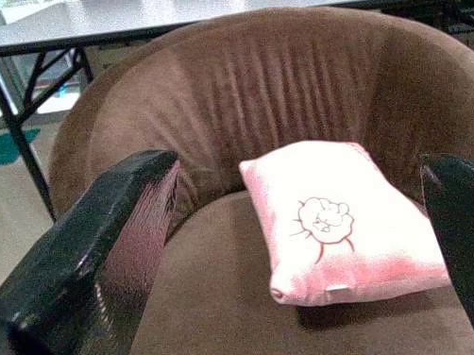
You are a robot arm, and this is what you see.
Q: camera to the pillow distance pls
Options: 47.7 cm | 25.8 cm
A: 47.7 cm
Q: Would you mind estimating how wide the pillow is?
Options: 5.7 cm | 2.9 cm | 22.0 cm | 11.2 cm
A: 22.0 cm
